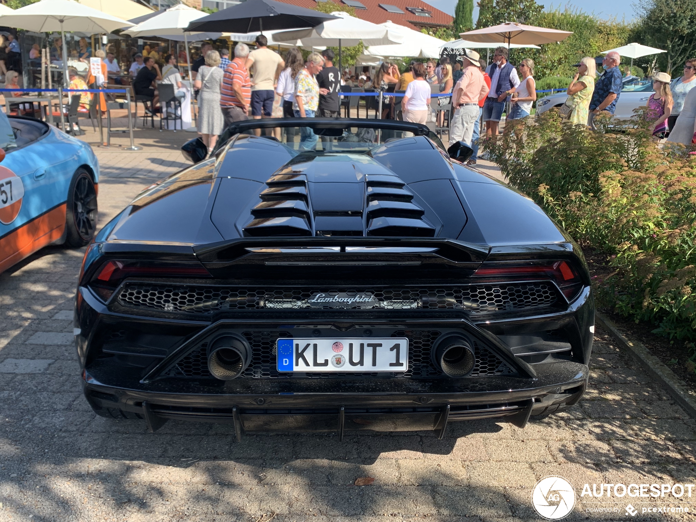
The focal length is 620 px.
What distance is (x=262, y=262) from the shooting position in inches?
84.2

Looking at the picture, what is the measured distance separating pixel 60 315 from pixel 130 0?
58.8 ft

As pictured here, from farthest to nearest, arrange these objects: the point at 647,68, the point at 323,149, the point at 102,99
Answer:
1. the point at 647,68
2. the point at 102,99
3. the point at 323,149

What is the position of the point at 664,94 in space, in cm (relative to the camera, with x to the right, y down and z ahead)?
(505, -265, 988)

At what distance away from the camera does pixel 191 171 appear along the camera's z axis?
10.5 feet

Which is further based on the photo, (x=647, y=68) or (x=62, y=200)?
(x=647, y=68)

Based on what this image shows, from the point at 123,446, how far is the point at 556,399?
1888 millimetres

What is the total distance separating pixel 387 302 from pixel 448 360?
310 millimetres

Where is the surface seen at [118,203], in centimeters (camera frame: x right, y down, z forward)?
(-275, -69, 742)

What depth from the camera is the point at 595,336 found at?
4168mm

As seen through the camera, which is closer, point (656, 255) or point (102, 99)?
point (656, 255)

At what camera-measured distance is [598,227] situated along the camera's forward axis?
15.8 feet

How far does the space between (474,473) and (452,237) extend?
106 centimetres

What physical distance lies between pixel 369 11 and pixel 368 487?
5355 cm

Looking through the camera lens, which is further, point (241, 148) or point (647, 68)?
point (647, 68)

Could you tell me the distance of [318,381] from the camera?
2.24 m

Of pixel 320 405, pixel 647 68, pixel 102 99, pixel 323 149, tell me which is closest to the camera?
pixel 320 405

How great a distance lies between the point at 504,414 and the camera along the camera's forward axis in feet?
7.74

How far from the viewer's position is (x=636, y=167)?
5.38 meters

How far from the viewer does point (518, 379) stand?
2.30 m

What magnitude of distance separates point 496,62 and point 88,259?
10.5 meters

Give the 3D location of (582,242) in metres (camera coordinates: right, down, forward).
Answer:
(2.18, -0.18, 5.76)

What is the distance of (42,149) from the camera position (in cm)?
504
